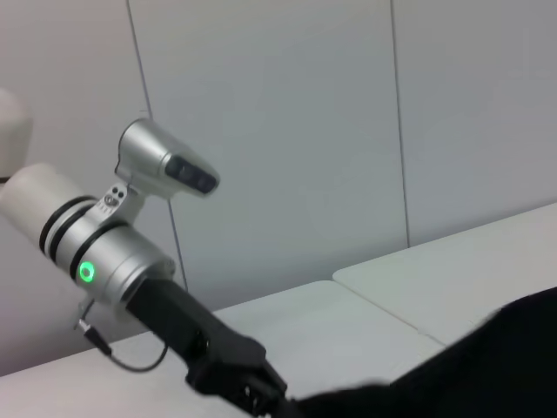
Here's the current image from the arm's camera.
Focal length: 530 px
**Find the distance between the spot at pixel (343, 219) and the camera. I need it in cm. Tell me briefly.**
The distance from the camera to the spot at pixel (343, 219) is 91.3 cm.

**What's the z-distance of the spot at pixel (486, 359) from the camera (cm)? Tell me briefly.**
In camera coordinates, the spot at pixel (486, 359) has a depth of 56.1 cm.

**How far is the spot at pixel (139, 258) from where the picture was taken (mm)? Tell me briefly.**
The depth of the spot at pixel (139, 258) is 457 mm.

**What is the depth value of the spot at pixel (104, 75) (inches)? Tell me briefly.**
The distance from the camera to the spot at pixel (104, 75) is 28.7 in.

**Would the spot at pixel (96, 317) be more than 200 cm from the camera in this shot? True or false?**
false

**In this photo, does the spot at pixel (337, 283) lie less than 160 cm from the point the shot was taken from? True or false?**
true

